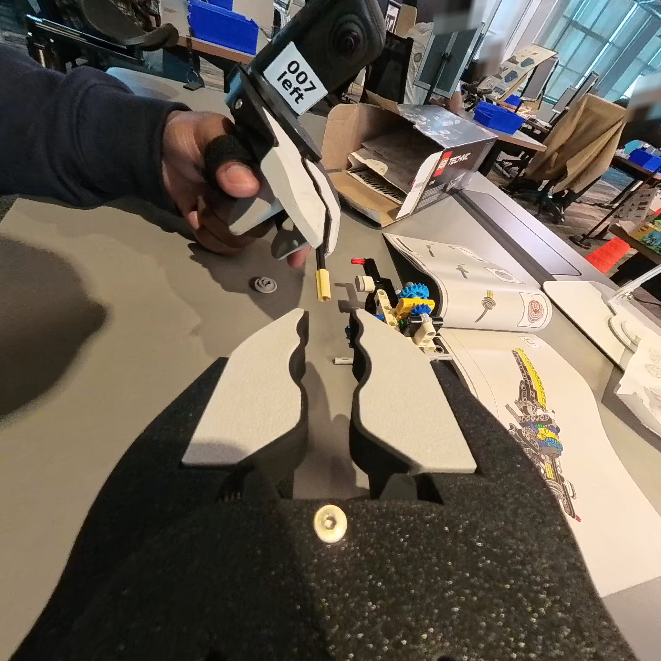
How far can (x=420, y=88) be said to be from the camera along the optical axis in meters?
1.67

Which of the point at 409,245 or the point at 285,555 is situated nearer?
the point at 285,555

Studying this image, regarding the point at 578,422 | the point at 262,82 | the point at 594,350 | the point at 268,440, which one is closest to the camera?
the point at 268,440

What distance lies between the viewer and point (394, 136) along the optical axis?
46.4cm

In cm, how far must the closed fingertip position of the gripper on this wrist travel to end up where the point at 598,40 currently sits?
800.1

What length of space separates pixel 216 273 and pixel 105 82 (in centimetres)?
16.7

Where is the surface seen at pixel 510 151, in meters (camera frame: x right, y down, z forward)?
(1.444, -1.436, 2.223)

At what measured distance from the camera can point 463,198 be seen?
0.53m

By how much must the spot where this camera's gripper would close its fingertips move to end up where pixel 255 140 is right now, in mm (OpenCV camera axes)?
(-41, -97, 10)

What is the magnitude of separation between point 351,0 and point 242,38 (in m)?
1.68

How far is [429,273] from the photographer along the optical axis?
0.26 metres

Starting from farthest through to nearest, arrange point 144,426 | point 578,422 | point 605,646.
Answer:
point 578,422 → point 144,426 → point 605,646

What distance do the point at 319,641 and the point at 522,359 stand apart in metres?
0.27

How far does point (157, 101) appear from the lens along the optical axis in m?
0.21

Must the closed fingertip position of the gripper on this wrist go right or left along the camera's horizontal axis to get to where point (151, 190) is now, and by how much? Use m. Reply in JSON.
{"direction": "left", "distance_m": 0.150}

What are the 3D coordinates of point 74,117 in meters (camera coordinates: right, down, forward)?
(-0.192, -0.160, 0.208)

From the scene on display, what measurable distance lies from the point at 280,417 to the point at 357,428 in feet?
0.07

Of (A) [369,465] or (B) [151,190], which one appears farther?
(B) [151,190]

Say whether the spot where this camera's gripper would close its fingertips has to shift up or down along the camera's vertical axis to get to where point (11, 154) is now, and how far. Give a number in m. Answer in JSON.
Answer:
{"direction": "up", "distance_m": 0.127}

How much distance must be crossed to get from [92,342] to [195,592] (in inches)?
7.32

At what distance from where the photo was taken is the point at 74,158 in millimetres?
219

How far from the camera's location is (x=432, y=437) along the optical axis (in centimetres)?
7.0

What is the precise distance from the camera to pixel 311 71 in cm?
19.7

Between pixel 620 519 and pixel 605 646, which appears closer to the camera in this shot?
pixel 605 646

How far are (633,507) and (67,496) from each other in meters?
0.34

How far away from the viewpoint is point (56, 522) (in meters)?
0.12

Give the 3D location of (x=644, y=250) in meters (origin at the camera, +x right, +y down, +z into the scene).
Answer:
(1.316, -0.336, 1.160)
